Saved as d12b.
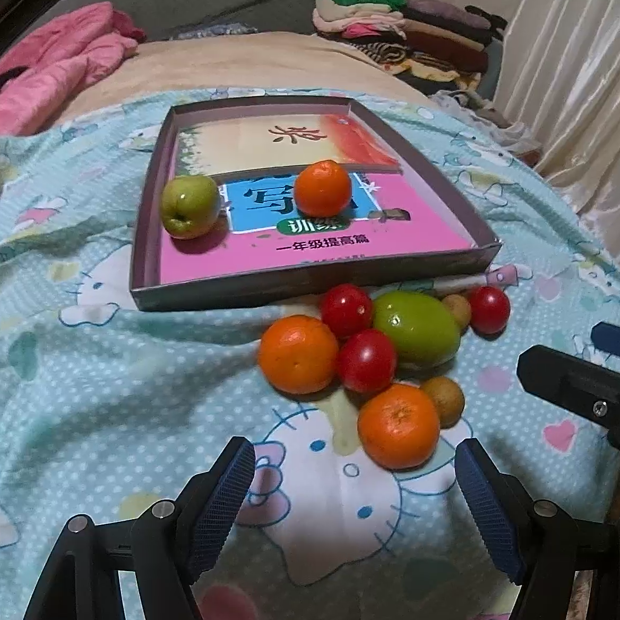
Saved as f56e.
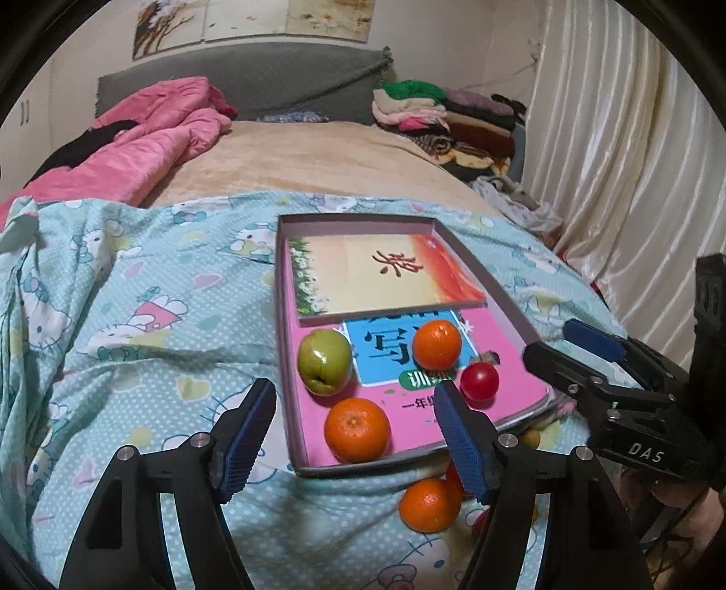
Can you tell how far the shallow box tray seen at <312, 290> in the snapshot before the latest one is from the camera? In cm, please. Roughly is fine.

17 cm

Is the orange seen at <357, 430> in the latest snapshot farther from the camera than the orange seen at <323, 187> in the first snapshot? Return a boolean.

False

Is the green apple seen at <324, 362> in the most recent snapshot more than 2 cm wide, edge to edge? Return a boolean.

True

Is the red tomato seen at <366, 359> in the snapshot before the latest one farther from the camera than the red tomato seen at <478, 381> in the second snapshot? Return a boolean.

False

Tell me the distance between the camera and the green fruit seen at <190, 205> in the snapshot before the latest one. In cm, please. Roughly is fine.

16 cm

